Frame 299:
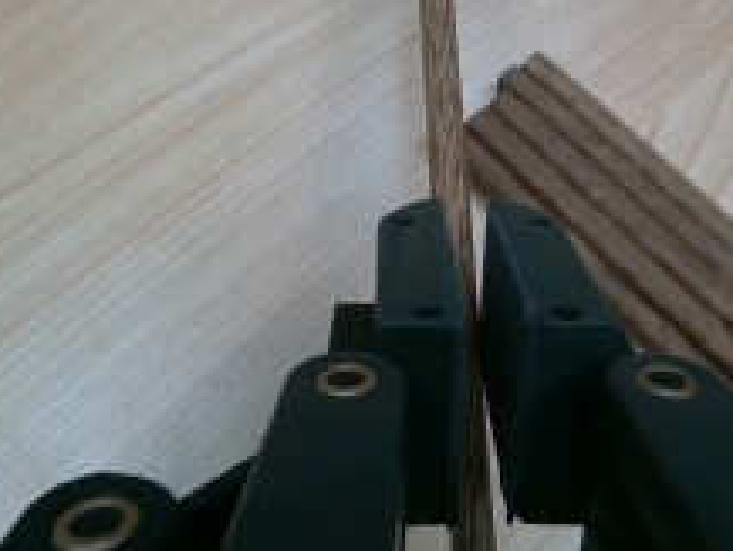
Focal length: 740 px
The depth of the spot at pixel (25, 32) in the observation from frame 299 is 181 mm.
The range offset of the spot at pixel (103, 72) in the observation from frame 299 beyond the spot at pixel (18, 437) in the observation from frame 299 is 30 mm.
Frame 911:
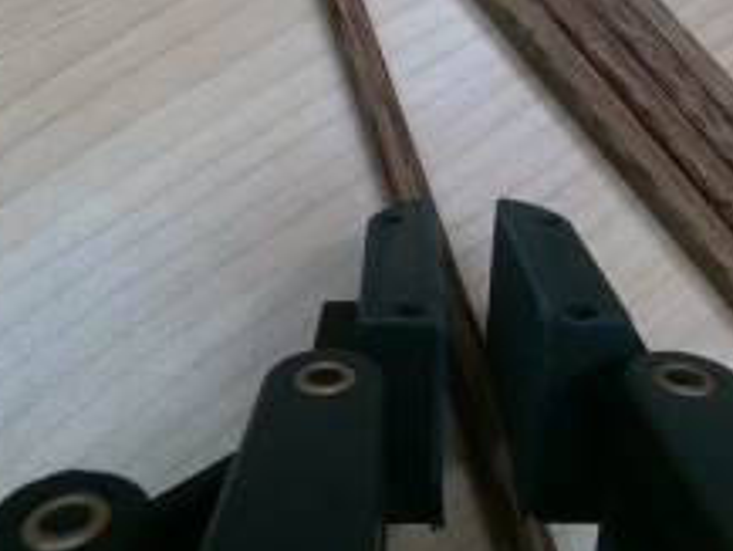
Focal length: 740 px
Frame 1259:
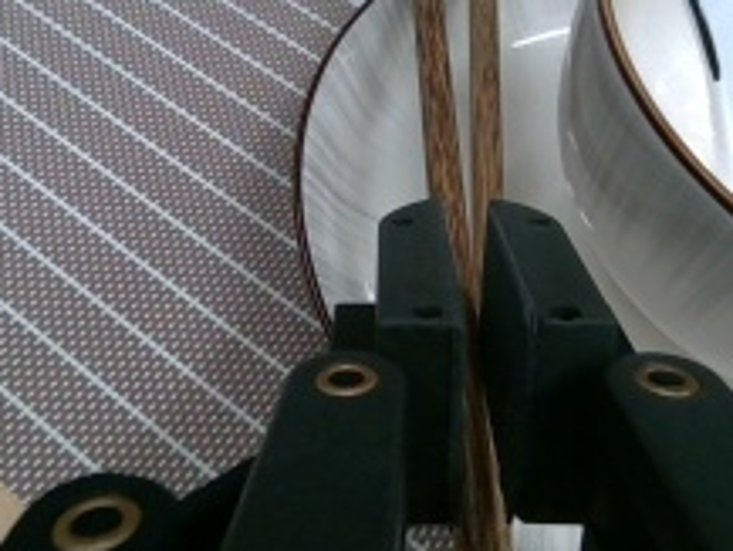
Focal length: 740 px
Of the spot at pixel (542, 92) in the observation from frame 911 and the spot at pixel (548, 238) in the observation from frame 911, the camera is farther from the spot at pixel (542, 92) in the observation from frame 911.
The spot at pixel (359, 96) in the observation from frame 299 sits 171 mm from the camera.
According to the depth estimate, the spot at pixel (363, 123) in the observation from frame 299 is 168 mm from the camera.
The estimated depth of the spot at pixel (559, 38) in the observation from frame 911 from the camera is 124 mm.
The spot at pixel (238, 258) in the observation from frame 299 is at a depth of 157 mm.
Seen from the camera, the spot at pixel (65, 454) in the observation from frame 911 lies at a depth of 106 mm.
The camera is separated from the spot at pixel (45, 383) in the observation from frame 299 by 149 mm.
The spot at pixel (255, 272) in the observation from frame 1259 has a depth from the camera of 169 mm.
